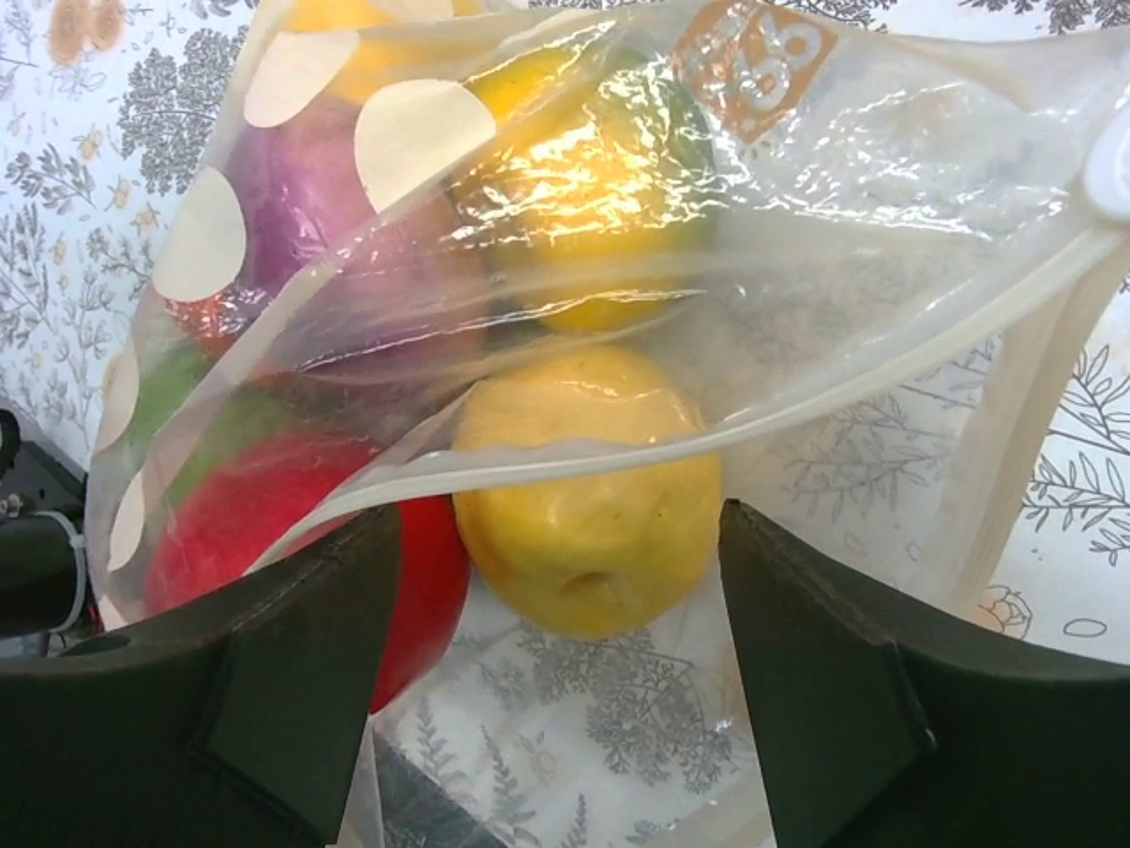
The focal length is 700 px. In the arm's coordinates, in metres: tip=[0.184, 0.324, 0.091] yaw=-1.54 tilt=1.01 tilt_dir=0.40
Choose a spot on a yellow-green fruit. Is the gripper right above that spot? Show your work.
Yellow-green fruit: pixel (594, 555)
Going straight down, the gripper lands at: (559, 520)
Error right in the picture ≈ 0.007 m
Error up in the picture ≈ -0.008 m
Picture right, in the arm's axes = (cos(yaw), sin(yaw)) = (cos(-1.54), sin(-1.54)) = (0.031, -1.000)
Picture up, in the arm's axes = (-sin(yaw), cos(yaw)) = (1.000, 0.031)
Move = error right · picture right + error up · picture up = 0.007 · (0.031, -1.000) + (-0.008) · (1.000, 0.031) = (-0.008, -0.007) m
Target = tip + move = (0.184, 0.324) + (-0.008, -0.007) = (0.176, 0.317) m
Distance to move = √((-0.008)² + (-0.007)²) = 0.011 m
Lined up (within 0.02 m)? 0.011 < 0.02, so yes
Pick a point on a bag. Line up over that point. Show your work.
Bag: pixel (551, 281)
Going straight down, the gripper lands at: (559, 520)
Error right in the picture ≈ -0.007 m
Error up in the picture ≈ 0.054 m
Picture right, in the arm's axes = (cos(yaw), sin(yaw)) = (cos(-1.54), sin(-1.54)) = (0.031, -1.000)
Picture up, in the arm's axes = (-sin(yaw), cos(yaw)) = (1.000, 0.031)
Move = error right · picture right + error up · picture up = -0.007 · (0.031, -1.000) + 0.054 · (1.000, 0.031) = (0.054, 0.009) m
Target = tip + move = (0.184, 0.324) + (0.054, 0.009) = (0.238, 0.333) m
Distance to move = √(0.054² + 0.009²) = 0.055 m
Lined up before the move (within 0.02 m)? 0.055 ≥ 0.02, so no
